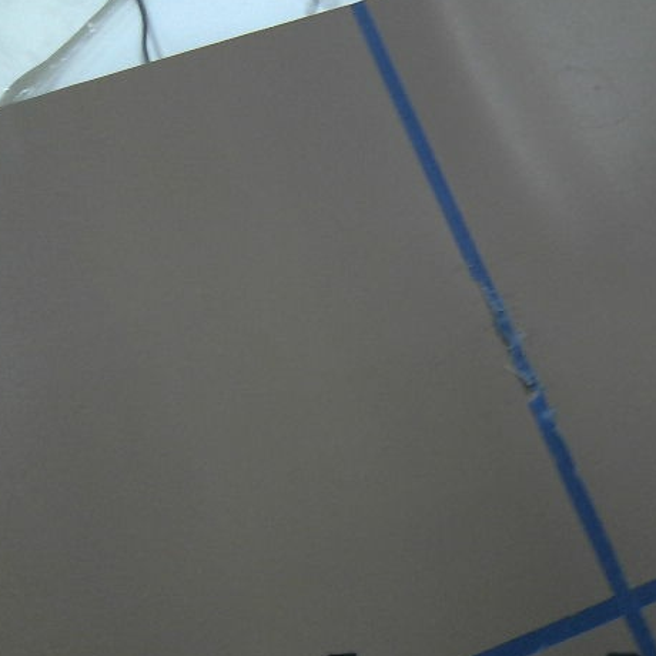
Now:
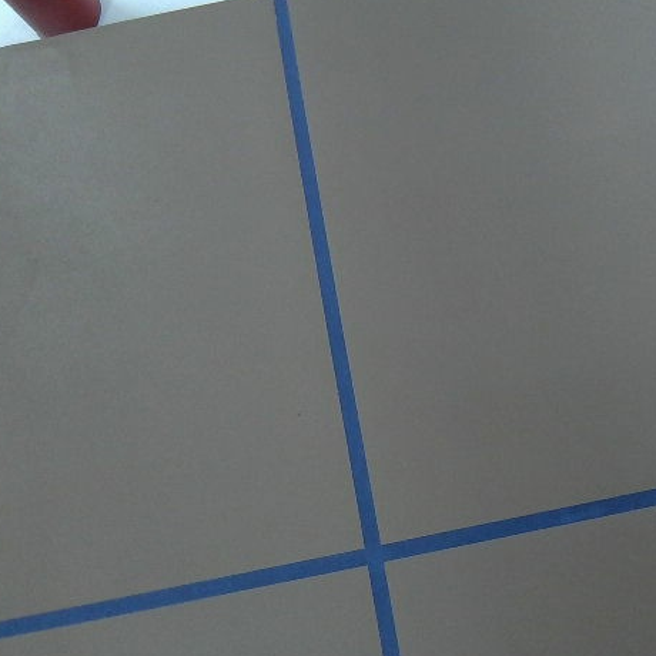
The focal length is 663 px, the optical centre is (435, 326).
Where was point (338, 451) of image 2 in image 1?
out of view
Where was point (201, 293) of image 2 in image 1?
out of view
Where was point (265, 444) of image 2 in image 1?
out of view
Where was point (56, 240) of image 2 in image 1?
out of view
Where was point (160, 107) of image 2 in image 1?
out of view
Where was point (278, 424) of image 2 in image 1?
out of view
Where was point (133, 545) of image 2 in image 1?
out of view
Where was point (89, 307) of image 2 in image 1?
out of view
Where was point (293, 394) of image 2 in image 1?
out of view
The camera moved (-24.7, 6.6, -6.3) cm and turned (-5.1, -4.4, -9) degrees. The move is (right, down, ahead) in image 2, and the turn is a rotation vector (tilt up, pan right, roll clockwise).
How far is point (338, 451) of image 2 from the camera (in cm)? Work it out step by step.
Same point in image 1: out of view, so can't triangulate
Depth ~ 42.3 cm
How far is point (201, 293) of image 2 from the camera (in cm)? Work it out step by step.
Same point in image 1: out of view, so can't triangulate
Depth ~ 44.5 cm
